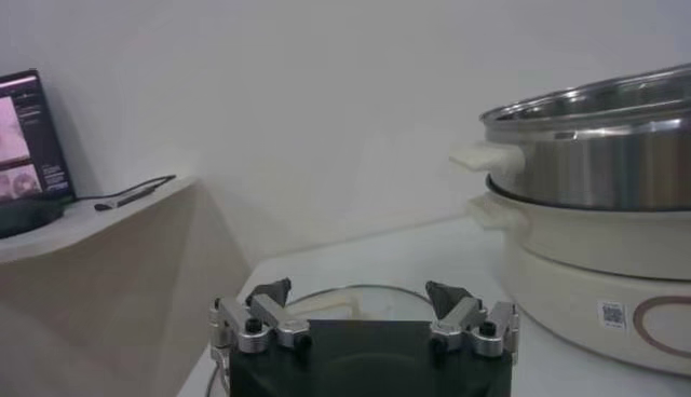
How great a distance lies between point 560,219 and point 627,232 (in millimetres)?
46

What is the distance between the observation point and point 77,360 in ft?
2.775

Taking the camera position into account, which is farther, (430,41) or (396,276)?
(430,41)

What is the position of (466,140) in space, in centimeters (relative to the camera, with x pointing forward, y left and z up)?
(67.1, -22.7, 11.2)

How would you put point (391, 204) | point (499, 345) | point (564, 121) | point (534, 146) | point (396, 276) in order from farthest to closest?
point (391, 204) → point (396, 276) → point (534, 146) → point (564, 121) → point (499, 345)

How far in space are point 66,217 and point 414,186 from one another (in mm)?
573

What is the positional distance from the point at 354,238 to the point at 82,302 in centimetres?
64.1

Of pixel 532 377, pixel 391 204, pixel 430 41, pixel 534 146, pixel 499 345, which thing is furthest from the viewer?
pixel 391 204

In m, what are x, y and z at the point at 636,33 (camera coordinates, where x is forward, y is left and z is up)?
(0.611, -0.502, 0.288)

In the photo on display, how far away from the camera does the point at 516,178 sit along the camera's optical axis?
319mm

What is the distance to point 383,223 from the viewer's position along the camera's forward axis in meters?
0.718

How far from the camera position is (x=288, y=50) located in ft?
2.123

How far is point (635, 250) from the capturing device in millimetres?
261

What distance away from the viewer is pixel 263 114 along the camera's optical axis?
67.7 cm

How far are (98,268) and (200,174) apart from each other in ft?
1.080

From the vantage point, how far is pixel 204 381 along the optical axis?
1.407ft

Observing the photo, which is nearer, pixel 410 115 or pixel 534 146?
pixel 534 146

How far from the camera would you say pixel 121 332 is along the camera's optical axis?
81.8 cm

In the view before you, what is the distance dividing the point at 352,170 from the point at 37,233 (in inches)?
18.99

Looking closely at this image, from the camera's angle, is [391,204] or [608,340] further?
[391,204]

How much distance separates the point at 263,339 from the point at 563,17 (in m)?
0.724

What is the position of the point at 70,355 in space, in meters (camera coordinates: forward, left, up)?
(0.842, 0.662, -0.372)

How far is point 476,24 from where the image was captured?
2.039ft
